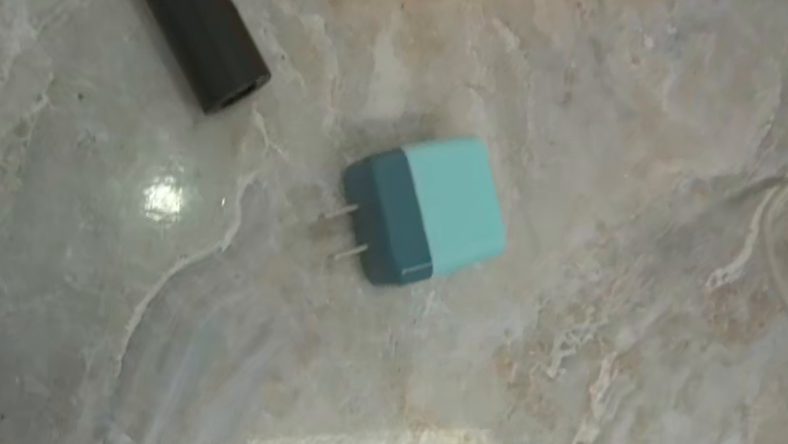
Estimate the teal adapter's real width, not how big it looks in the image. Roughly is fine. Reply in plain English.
49 millimetres or so.
